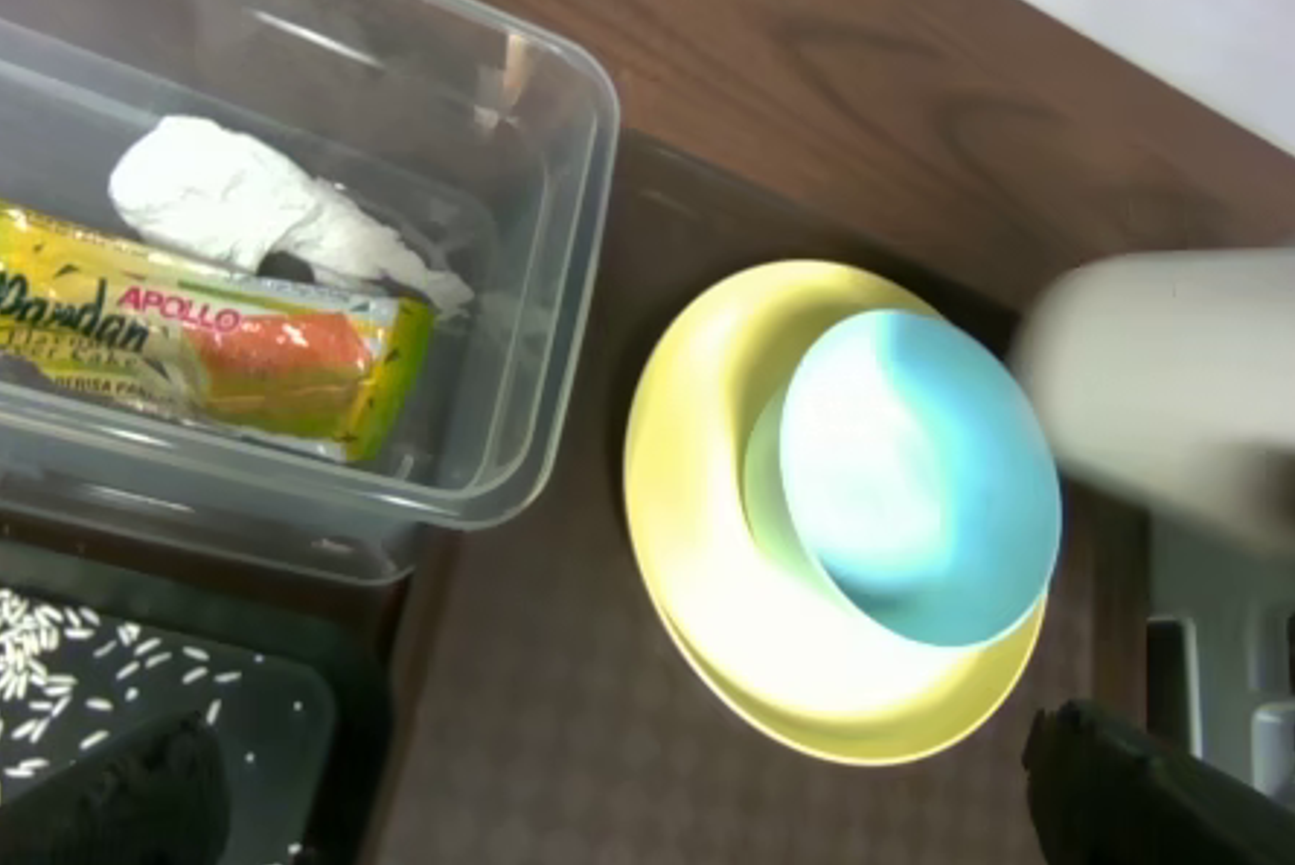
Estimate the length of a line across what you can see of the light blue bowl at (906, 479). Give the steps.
True span ≈ 11.5 cm
Edge pixels: (803, 358), (1040, 595)
Apparent span = √((1040 − 803)² + (595 − 358)²) = 335 px
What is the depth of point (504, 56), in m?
0.254
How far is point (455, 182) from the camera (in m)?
0.318
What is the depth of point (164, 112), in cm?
29.9
